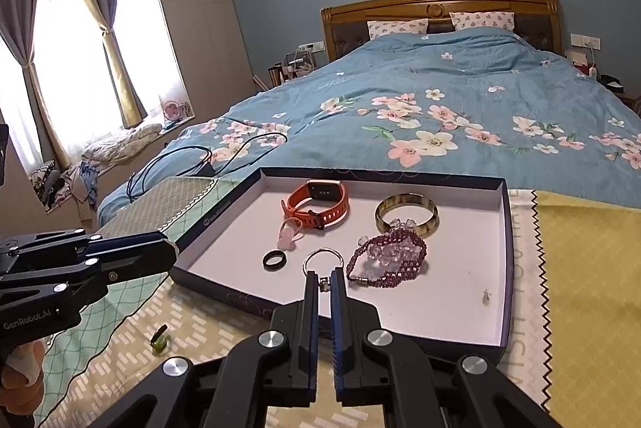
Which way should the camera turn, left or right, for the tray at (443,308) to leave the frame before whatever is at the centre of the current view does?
left

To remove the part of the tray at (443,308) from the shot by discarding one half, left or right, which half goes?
right

